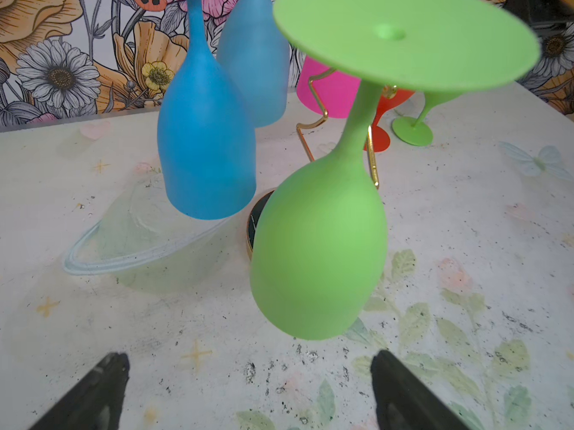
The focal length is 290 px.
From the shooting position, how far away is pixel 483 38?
8.8 cm

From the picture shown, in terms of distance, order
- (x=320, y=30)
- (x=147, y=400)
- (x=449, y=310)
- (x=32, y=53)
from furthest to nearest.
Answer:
(x=32, y=53) > (x=449, y=310) > (x=147, y=400) > (x=320, y=30)

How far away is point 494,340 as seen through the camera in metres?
0.368

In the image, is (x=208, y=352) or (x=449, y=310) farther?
(x=449, y=310)

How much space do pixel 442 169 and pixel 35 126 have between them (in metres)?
0.753

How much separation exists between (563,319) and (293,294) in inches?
15.93

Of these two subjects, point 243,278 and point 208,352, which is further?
point 243,278

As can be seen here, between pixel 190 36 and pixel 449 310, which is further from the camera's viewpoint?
pixel 449 310

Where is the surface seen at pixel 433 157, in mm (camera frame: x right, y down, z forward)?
(250, -96, 543)

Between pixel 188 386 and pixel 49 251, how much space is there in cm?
24.7

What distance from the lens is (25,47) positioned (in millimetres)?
413

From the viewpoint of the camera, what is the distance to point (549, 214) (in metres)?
0.496

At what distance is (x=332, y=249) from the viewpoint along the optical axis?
142mm

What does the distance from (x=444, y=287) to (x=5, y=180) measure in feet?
2.115

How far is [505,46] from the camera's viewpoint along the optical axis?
8.5 centimetres

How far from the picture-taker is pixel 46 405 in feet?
0.852

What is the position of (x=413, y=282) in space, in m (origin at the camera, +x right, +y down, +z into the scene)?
(0.157, 0.079, 0.396)

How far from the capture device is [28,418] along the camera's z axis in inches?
9.91

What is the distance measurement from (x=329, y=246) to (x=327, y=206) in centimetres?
1.9

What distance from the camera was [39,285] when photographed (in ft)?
1.048

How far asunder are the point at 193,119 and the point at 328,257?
11.8 centimetres

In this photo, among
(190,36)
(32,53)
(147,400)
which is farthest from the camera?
(32,53)

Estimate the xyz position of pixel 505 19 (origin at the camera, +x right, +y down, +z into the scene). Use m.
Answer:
(0.065, -0.056, 0.096)
